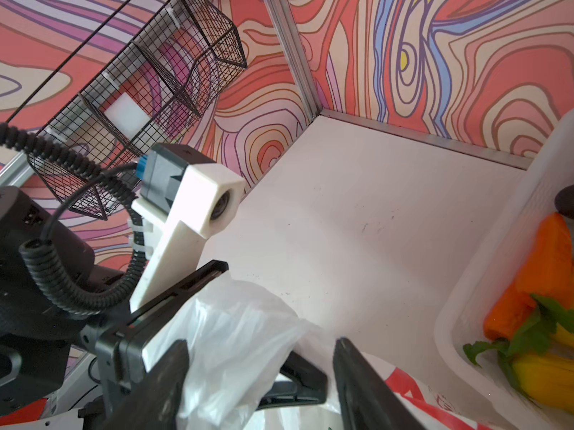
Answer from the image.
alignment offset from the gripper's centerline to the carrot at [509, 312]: 11.3 inches right, then 5.1 inches down
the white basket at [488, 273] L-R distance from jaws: 9.9 inches right
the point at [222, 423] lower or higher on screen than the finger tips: lower
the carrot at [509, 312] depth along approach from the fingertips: 5.3 inches
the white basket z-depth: 10.4 inches
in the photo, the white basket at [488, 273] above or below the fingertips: above
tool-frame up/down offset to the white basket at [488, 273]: 3.4 inches down
